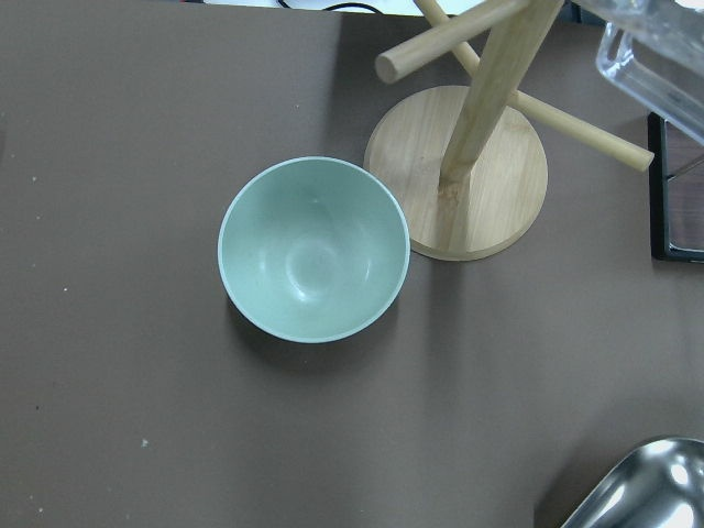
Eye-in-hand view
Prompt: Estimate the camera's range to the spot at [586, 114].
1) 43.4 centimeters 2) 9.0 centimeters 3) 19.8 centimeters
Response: 1

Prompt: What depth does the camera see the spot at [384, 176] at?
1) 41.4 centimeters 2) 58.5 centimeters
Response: 1

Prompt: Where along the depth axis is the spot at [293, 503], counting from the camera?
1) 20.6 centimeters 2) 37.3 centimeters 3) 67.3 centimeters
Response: 2

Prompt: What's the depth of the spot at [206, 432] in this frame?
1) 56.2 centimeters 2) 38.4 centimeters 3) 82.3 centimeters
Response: 2

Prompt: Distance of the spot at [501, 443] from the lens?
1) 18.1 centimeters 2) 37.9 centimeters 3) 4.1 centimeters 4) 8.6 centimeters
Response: 2

